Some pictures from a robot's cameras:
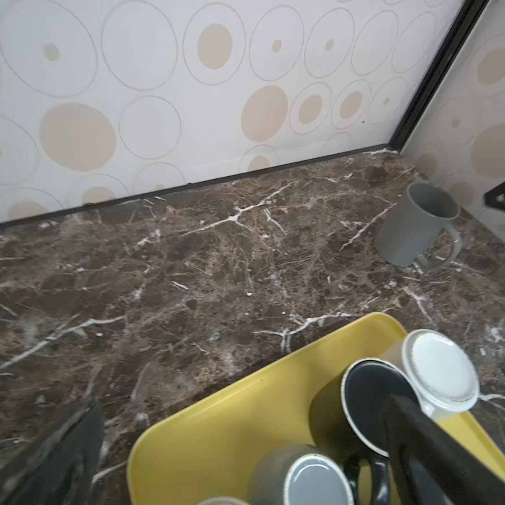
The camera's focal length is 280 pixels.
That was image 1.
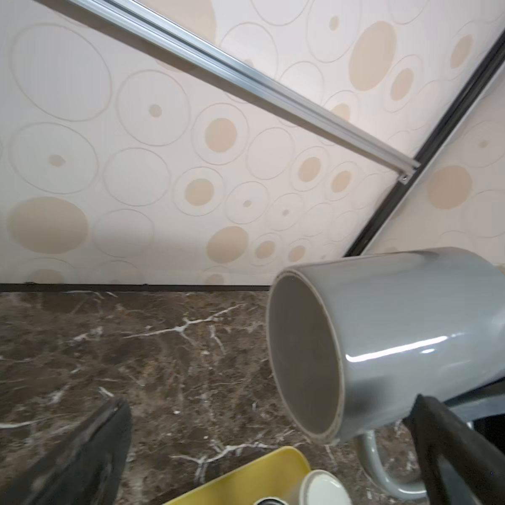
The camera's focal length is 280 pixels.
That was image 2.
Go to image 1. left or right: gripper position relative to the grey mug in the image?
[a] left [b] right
a

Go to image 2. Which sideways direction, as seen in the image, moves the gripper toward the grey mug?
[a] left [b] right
b

